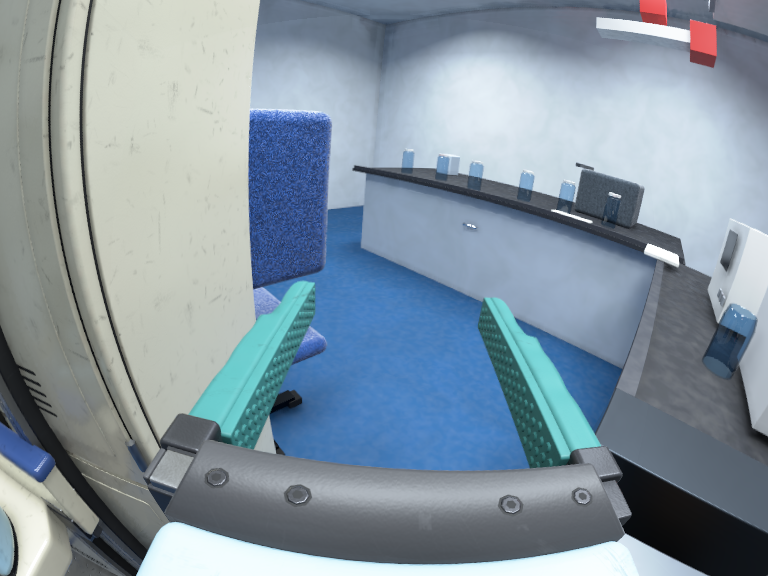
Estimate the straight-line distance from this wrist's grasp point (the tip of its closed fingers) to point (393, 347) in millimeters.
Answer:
1954

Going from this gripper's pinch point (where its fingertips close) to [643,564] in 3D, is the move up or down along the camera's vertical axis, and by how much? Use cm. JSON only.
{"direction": "down", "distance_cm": 17.1}

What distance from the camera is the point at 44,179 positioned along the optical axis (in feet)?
0.353

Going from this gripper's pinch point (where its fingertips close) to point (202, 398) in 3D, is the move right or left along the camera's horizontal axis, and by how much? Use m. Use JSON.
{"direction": "left", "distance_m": 0.056}

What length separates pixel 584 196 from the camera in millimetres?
2330

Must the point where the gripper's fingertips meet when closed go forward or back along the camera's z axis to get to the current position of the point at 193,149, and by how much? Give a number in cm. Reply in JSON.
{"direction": "forward", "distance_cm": 5.9}

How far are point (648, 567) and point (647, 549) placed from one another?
0.015 meters

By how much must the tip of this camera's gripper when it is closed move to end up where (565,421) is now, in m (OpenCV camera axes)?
(0.044, 0.029, -0.085)

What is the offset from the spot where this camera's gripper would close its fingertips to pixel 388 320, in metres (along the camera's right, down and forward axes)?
(0.024, 0.214, 2.211)

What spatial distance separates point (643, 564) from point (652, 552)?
1.4 cm

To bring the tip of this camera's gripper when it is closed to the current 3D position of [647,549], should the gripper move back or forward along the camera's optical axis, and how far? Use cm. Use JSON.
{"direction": "back", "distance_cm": 3.0}

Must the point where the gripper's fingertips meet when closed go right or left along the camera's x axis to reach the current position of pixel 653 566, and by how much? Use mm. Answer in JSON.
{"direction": "right", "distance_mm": 169}

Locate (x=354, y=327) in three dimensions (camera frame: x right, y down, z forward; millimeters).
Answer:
(-193, 258, 2258)

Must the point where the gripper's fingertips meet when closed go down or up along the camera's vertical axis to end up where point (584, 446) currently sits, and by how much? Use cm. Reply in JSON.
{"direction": "down", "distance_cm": 3.3}

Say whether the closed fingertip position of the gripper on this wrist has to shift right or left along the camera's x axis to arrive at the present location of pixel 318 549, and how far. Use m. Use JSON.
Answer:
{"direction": "left", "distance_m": 0.017}

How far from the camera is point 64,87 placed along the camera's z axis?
94 mm

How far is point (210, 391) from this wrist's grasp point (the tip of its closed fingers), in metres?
0.101

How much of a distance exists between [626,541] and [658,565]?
0.033 m

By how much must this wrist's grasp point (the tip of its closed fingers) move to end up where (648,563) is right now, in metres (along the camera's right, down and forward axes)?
(0.165, 0.171, -0.040)

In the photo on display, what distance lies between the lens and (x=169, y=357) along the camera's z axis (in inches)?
8.84
